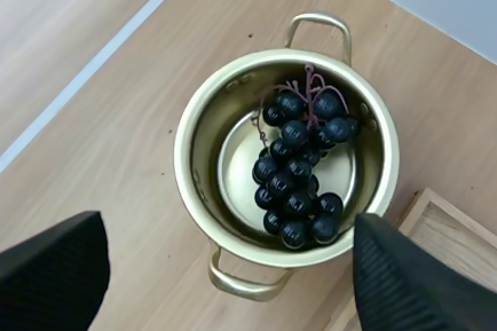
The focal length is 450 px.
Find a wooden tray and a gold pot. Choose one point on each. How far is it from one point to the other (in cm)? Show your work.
Wooden tray: at (446, 233), depth ≈ 36.6 cm
Gold pot: at (217, 136), depth ≈ 38.4 cm
Difference in the image plane ≈ 20.7 cm
Depth difference = 38.4 - 36.6 = 1.8 cm
Total distance = √(difference in the image plane² + depth difference²) = √(20.7² + 1.8²) = 20.8 cm
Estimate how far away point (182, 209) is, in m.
0.386
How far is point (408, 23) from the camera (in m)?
0.442
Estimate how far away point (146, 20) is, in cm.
45.0
